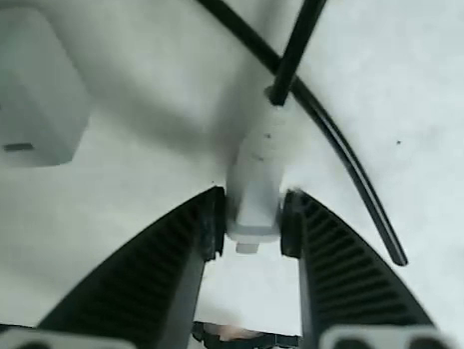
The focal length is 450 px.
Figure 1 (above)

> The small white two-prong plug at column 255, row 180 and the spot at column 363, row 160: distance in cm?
3 centimetres
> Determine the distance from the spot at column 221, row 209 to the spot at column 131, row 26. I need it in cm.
6 centimetres
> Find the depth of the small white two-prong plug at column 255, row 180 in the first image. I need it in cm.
12 centimetres
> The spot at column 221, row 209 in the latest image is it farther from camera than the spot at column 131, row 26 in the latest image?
yes
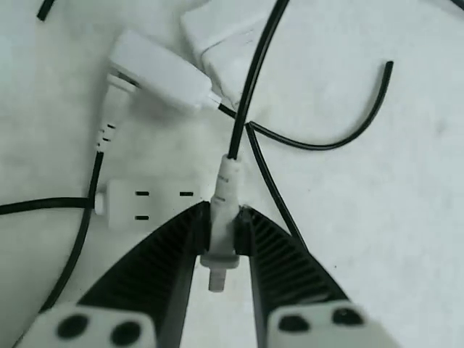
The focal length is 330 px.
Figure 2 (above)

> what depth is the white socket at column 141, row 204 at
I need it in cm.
18 centimetres
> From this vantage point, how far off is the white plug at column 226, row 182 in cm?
12 centimetres
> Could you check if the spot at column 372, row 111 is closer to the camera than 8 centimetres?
no
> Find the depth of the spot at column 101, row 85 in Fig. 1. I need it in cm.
11 centimetres
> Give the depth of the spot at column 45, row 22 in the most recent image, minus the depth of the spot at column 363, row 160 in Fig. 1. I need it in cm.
6 centimetres
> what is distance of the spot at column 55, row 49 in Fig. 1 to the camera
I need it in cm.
10 centimetres
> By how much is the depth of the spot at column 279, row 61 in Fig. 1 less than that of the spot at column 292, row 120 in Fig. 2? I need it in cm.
9 centimetres
